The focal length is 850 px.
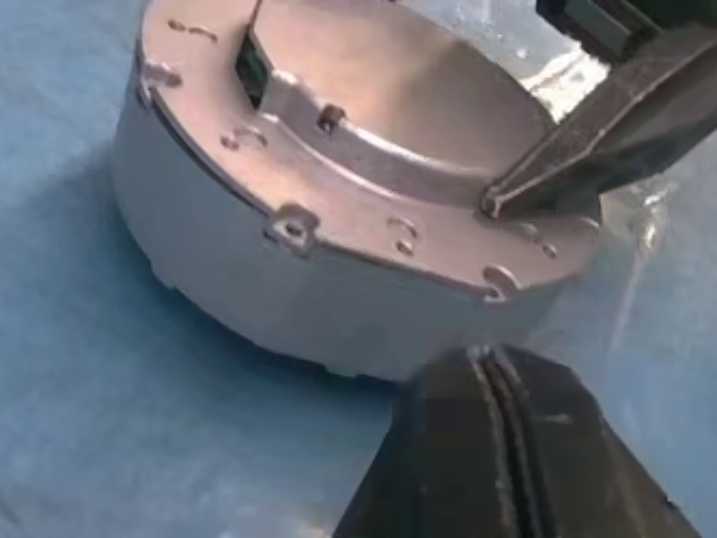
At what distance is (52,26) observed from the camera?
0.203 m

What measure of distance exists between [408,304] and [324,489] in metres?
0.034

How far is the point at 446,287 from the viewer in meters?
0.130

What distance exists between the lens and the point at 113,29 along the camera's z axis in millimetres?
213

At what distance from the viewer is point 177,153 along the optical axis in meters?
0.132

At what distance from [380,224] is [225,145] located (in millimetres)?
26

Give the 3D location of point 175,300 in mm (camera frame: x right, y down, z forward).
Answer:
(-33, 6, 155)

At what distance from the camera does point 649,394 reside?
19.1 cm

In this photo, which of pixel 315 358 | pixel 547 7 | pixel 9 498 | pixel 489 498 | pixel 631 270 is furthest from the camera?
pixel 631 270

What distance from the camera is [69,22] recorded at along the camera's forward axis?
0.207 metres

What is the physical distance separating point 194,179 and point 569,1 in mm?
104

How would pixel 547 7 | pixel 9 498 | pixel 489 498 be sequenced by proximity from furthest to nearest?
pixel 547 7, pixel 9 498, pixel 489 498

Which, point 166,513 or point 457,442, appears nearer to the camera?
point 457,442

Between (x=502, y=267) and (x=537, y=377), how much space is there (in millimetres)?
55

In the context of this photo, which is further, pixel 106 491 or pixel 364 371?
pixel 364 371

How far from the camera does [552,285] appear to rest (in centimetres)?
13.9

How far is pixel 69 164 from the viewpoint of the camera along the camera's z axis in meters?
0.171

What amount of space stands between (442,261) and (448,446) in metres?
0.063

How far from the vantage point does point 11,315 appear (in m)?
0.139

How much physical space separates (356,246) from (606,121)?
5.0 centimetres

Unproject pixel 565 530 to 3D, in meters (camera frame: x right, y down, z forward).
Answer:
(0.015, 0.019, 0.061)

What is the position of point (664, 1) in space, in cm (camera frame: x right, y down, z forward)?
(6.5, -5.7, 18.0)

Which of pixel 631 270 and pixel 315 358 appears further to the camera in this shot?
pixel 631 270
